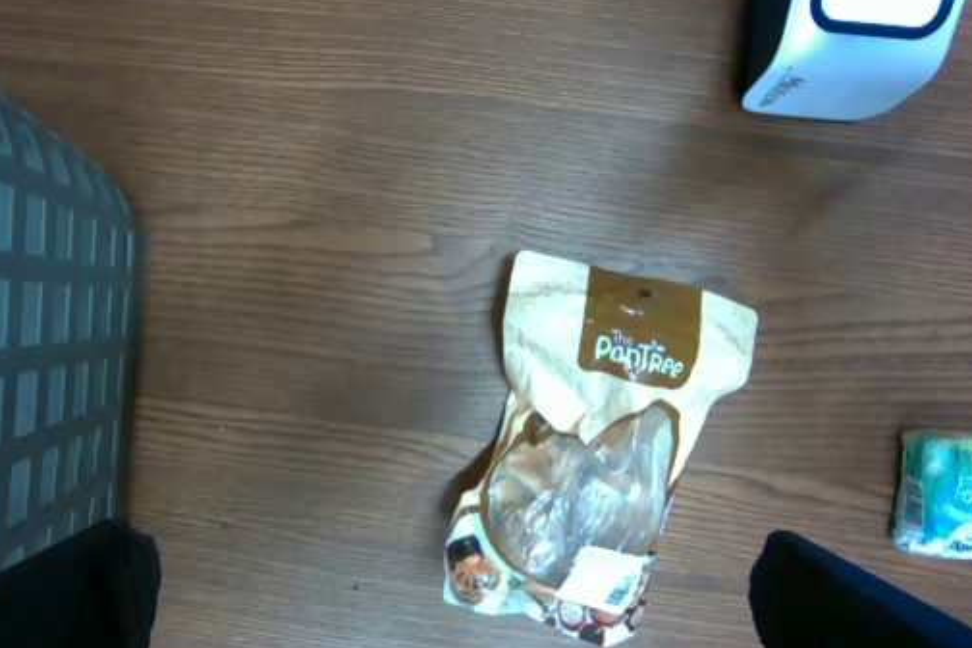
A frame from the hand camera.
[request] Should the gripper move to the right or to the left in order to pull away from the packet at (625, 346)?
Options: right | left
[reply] left
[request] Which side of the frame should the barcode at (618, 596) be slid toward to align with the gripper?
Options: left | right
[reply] left
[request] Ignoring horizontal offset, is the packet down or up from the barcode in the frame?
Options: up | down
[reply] up
